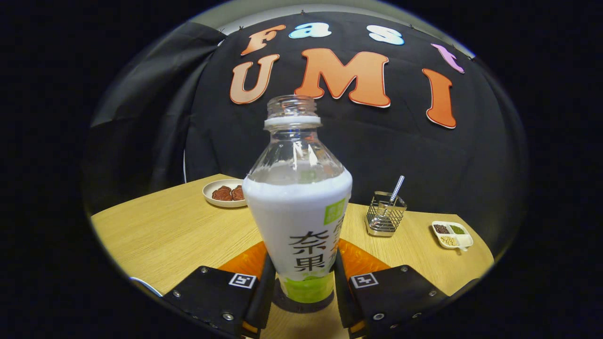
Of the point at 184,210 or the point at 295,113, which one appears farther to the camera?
the point at 184,210

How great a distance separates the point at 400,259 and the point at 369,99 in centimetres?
52.1

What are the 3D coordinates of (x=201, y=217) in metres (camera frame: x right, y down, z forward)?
(-0.240, 0.111, 0.287)

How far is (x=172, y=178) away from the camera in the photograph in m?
0.698

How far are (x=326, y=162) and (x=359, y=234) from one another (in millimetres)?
292

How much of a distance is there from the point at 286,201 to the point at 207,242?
258 millimetres

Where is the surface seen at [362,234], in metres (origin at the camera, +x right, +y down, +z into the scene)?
(0.126, 0.149, 0.300)

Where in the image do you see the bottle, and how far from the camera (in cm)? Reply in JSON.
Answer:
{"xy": [299, 221], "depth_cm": 7.2}

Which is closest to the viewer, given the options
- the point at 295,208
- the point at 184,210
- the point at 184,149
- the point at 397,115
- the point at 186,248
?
the point at 295,208

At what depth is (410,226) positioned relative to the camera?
1.052 feet

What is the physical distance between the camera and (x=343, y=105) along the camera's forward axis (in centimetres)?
45.9

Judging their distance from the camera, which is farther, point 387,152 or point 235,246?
point 387,152

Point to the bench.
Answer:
(160, 235)

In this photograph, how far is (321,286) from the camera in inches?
4.18

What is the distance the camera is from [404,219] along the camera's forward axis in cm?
35.9

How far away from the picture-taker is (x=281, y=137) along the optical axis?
3.21 inches

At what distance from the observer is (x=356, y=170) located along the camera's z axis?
49.1cm

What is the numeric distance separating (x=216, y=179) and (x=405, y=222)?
72.1 centimetres

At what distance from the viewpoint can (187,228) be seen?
23.5cm
